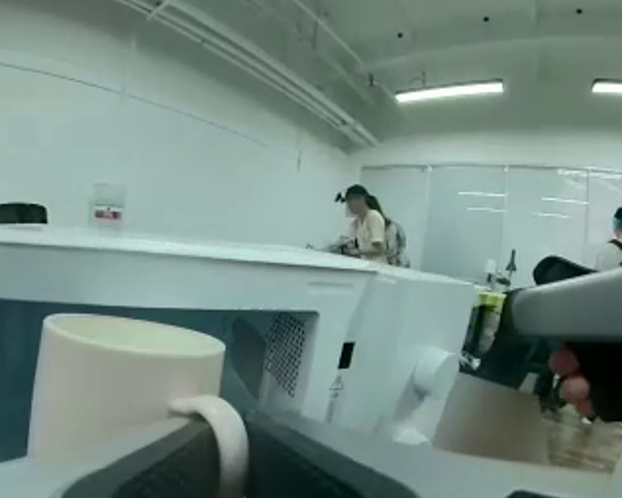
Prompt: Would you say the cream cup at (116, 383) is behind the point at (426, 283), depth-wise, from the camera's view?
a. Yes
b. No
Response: b.

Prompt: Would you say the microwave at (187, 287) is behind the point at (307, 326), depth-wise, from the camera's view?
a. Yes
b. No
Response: b.

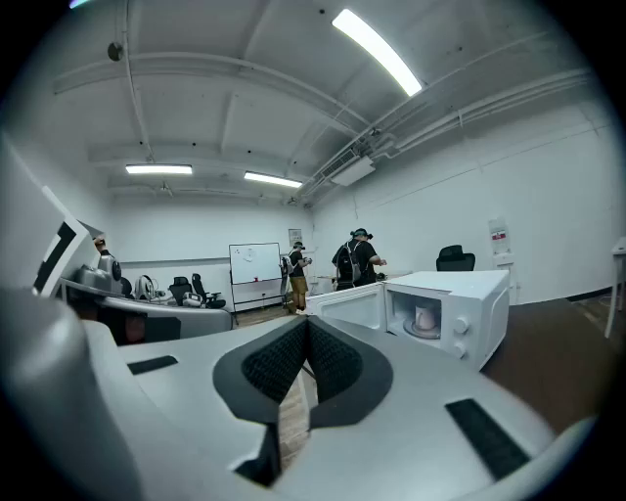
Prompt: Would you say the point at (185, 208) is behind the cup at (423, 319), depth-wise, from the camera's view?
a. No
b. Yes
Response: b.

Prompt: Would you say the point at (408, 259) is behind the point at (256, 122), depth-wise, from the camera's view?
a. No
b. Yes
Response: b.

